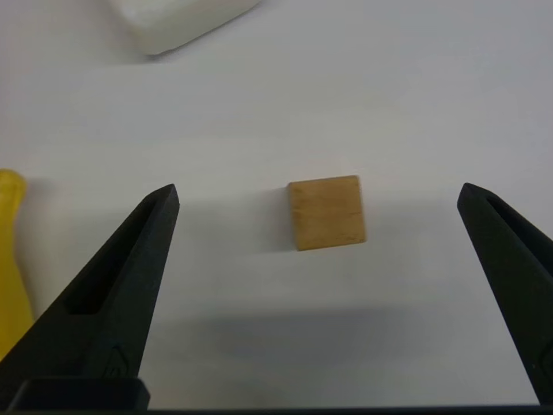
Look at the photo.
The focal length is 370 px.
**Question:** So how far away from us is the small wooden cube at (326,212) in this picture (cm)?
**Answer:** Approx. 14.8 cm

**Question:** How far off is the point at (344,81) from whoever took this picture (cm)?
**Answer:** Approx. 17.9 cm

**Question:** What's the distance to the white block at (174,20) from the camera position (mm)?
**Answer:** Approx. 158 mm

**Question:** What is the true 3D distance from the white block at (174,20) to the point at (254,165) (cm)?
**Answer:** Approx. 7.2 cm

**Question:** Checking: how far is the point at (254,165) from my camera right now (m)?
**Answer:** Approx. 0.181 m

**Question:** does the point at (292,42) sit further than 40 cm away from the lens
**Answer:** No

